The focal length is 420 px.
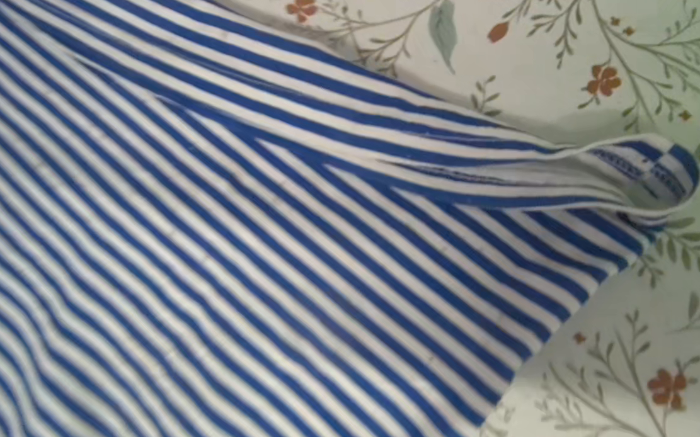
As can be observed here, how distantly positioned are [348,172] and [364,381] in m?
0.082

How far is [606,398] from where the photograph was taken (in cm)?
14.6

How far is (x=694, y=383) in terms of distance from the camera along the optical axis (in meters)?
0.142

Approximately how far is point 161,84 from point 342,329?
5.67 inches

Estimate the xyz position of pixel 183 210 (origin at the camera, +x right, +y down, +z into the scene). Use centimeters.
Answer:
(-7.6, -0.3, 19.9)

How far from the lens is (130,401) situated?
0.605 ft

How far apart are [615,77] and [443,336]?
4.80 inches

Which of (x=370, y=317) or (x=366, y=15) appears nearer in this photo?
(x=370, y=317)

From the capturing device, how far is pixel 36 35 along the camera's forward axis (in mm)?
240

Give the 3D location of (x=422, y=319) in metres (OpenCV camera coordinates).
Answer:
(0.029, 0.038, 0.166)

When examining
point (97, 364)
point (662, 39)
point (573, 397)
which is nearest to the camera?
point (573, 397)

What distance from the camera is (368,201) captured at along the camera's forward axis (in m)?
0.181

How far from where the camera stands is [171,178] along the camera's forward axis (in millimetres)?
204

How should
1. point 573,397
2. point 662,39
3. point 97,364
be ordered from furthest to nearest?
point 97,364, point 662,39, point 573,397

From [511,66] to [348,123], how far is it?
74 millimetres

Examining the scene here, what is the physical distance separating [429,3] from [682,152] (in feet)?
0.389

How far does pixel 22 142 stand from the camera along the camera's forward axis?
22.7cm

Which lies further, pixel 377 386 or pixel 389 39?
pixel 389 39

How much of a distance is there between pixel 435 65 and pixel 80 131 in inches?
6.94

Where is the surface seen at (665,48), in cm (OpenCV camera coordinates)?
(12.9, -6.5, 16.9)

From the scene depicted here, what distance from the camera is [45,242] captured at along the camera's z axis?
211 millimetres

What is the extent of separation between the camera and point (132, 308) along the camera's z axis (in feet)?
0.635

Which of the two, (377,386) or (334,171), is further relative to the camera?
(334,171)
